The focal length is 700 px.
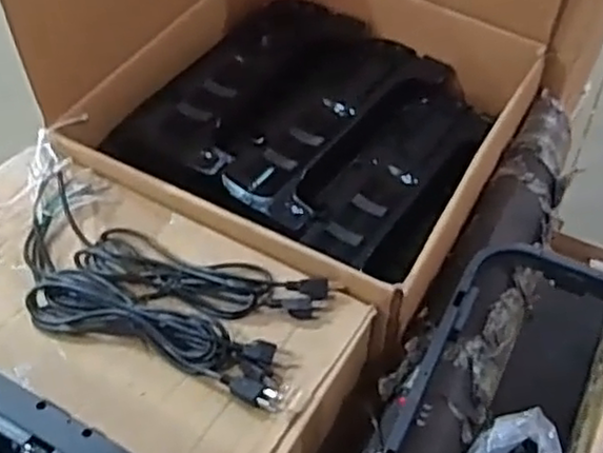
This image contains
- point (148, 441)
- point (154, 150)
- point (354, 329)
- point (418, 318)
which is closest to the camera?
point (148, 441)

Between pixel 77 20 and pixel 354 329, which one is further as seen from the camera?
pixel 77 20

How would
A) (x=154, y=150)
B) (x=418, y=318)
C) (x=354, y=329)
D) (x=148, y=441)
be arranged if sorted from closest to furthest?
(x=148, y=441) → (x=354, y=329) → (x=418, y=318) → (x=154, y=150)

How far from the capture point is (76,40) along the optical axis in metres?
0.968

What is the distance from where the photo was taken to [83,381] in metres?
0.771

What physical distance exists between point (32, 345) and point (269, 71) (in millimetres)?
639

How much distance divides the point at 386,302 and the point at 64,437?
39.7cm

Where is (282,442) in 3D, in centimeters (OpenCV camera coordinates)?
(-1.9, 22.9, 71.5)

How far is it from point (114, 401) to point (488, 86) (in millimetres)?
826

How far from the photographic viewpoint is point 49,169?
3.093 feet

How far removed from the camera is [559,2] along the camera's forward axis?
1.081 metres

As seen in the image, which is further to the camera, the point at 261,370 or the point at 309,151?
the point at 309,151

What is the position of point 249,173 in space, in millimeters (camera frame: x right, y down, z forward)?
(-74, -73, 1058)

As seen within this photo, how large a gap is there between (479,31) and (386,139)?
0.253 metres

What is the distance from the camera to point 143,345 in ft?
2.670

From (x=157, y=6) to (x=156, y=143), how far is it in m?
0.215

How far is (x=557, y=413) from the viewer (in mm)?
1045

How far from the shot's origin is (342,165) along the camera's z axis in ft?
3.558

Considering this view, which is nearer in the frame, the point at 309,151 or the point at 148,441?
the point at 148,441

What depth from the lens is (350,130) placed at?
1.095 m

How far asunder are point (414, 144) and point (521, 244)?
0.982ft

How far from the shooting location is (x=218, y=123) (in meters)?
1.052

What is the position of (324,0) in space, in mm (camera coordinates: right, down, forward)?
(45, -391, 1296)
